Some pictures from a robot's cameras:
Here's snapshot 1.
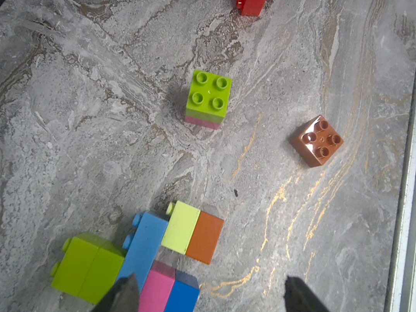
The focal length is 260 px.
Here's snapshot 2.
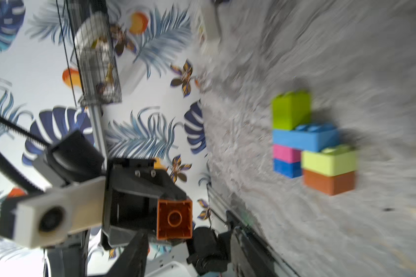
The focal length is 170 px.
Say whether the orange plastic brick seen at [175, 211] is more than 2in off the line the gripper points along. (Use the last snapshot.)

No

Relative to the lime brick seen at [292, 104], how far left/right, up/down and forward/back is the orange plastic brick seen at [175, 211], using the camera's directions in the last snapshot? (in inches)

Left: 5.4in, down: 4.0in, back: 2.2in

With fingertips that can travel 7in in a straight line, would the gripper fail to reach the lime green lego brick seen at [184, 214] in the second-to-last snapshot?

No

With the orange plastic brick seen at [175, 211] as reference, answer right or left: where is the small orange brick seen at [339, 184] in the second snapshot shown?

Right

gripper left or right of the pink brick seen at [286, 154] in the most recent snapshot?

Left

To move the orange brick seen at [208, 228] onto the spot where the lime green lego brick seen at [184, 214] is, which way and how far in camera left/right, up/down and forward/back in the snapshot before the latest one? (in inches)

Left: 0.7in, up: 0.4in, back: 0.0in

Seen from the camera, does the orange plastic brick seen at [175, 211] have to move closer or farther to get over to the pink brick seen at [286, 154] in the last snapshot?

Farther

